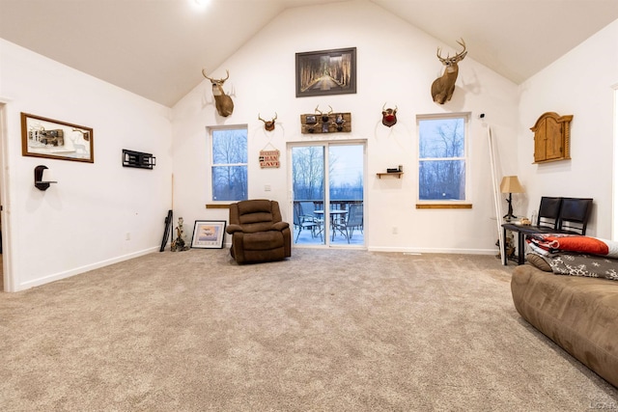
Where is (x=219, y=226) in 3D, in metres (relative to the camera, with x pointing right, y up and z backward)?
(-1.63, -0.37, -5.01)

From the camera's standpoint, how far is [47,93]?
10.4ft

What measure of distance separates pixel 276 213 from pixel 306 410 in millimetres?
3379

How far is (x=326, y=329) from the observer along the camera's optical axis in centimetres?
204

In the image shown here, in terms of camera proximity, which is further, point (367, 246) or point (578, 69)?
point (367, 246)

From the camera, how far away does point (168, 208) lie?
5.15 metres

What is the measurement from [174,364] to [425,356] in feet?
4.97

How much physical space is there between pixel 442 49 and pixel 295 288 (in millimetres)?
4334

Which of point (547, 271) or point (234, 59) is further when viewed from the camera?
point (234, 59)

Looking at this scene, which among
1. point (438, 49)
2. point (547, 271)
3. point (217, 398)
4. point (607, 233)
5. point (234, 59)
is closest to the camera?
point (217, 398)

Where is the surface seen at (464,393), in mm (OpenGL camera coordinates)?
(781, -938, -1377)

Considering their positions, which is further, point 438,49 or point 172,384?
point 438,49

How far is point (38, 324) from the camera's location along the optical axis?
2.12m

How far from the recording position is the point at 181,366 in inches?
63.4

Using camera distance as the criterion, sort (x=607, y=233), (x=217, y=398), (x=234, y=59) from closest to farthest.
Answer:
(x=217, y=398), (x=607, y=233), (x=234, y=59)

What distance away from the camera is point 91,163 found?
12.1 ft

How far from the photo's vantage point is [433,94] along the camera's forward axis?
14.3 ft

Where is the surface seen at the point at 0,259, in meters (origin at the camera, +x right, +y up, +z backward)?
(-4.70, -0.81, -4.19)

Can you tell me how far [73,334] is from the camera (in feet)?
6.51

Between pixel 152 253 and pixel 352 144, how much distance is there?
391cm

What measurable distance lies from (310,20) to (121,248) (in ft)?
15.8

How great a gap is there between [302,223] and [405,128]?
240 cm

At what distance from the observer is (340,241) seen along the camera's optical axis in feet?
16.6
